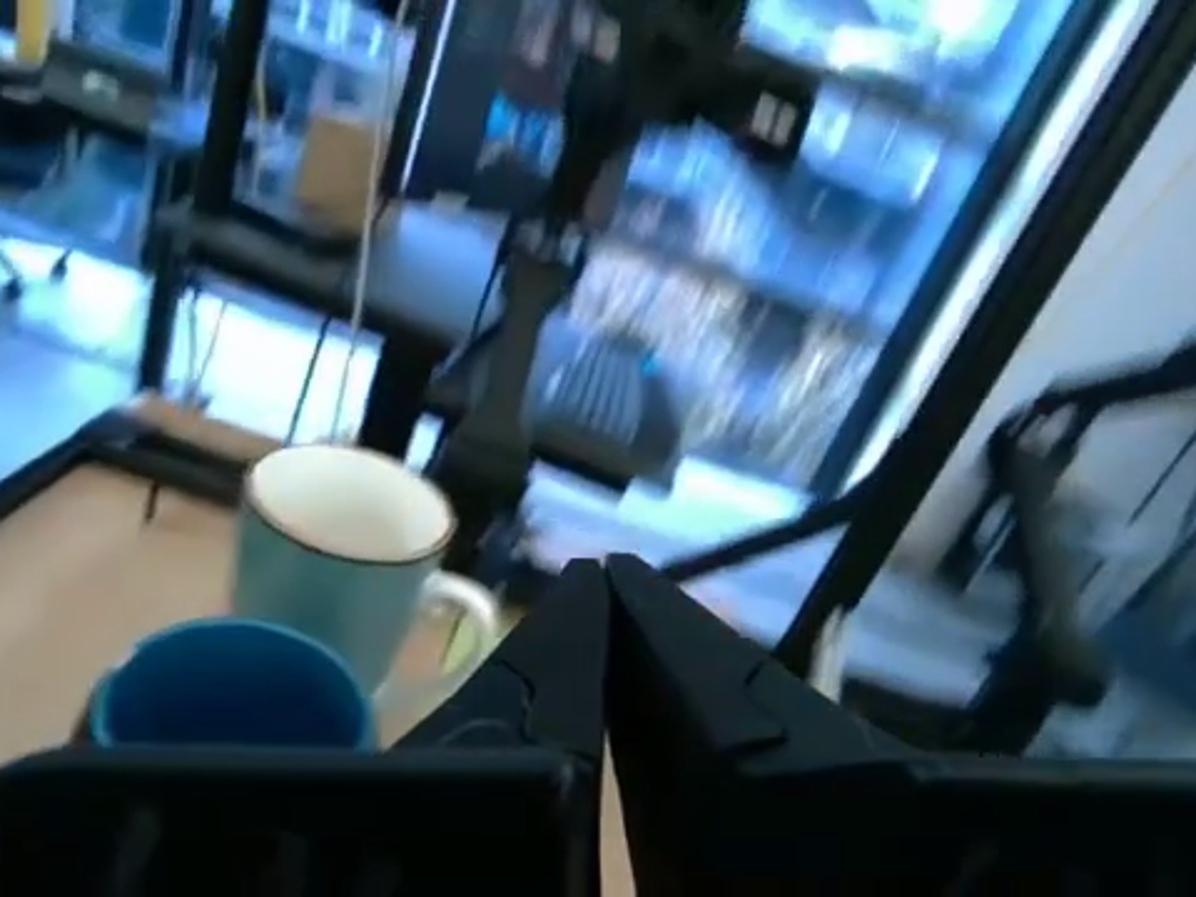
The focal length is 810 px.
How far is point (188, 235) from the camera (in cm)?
104.0
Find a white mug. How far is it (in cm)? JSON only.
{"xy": [347, 529], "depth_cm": 35.0}
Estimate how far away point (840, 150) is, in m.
3.333
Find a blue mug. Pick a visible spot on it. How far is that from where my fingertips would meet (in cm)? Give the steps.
Where the fingertips would meet: pixel (603, 598), depth ≈ 11.0 cm
Blue mug: pixel (235, 693), depth ≈ 30.0 cm
Ahead = object depth - fingertip depth = 30.0 - 11.0 = 19.0 cm
Right of the fingertips ≈ -11.9 cm
Down from the fingertips ≈ 6.9 cm
Straight-line distance = √(ahead² + right² + down²) = √(19.0² + (-11.9)² + 6.9²) = 23.5 cm
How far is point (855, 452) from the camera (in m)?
3.702
